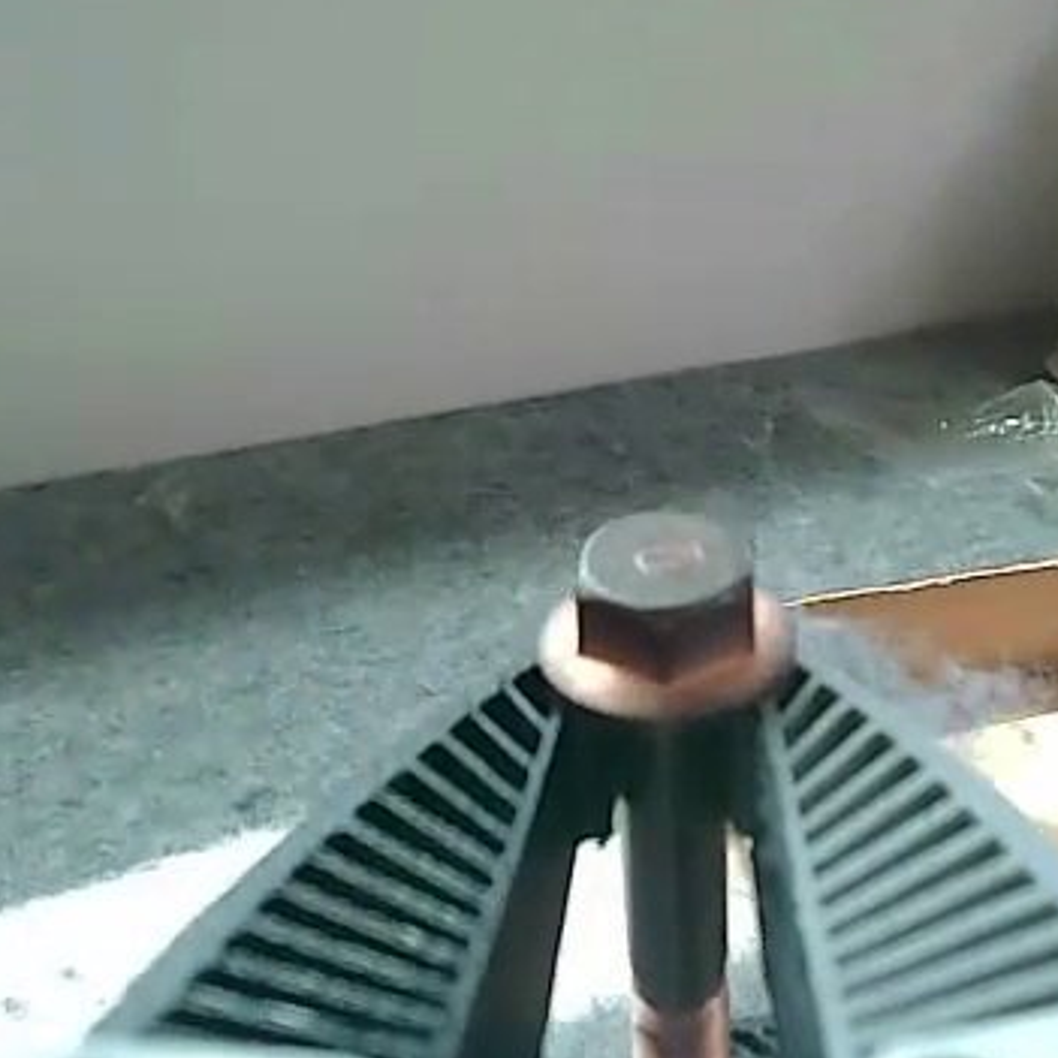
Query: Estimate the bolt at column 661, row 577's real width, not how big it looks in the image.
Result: Approximately 1.5 cm.
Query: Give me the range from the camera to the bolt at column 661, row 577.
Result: Close to 11.8 cm.
